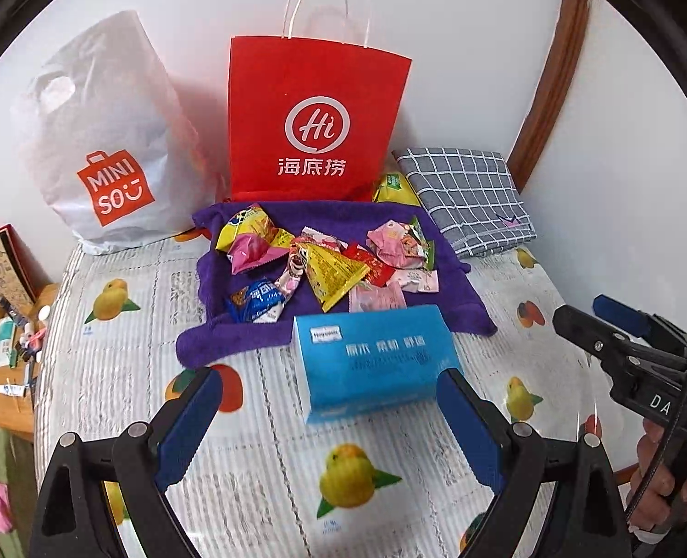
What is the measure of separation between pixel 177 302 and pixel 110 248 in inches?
6.38

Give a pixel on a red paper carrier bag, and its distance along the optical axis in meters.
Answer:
(312,126), 0.323 meters

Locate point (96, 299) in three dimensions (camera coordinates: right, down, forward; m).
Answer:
(-0.322, 0.022, 0.262)

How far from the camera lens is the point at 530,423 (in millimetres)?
272

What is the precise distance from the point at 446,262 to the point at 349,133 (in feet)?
0.757

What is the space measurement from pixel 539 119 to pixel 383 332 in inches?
27.73

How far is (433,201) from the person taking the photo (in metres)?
0.449

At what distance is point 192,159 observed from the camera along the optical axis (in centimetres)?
30.1

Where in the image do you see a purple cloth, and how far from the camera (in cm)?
[252, 332], 25.8 cm

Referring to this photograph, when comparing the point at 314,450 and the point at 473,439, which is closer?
the point at 473,439

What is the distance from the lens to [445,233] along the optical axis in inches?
17.10

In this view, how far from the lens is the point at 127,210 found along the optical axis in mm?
273

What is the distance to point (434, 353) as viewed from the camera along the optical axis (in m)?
0.251

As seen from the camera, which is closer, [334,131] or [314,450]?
[314,450]

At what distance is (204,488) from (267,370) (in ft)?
0.454

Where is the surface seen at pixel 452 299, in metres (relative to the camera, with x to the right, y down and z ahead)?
(0.146, 0.026, 0.358)

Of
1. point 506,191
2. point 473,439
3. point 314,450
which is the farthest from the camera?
point 506,191

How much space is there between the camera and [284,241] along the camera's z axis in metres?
0.357

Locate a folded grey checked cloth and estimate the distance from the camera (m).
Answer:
(468, 195), 0.513 m

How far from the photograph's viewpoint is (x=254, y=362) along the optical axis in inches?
10.64

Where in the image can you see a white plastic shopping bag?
(105, 149)

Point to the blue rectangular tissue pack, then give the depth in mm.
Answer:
(371, 362), 233 mm
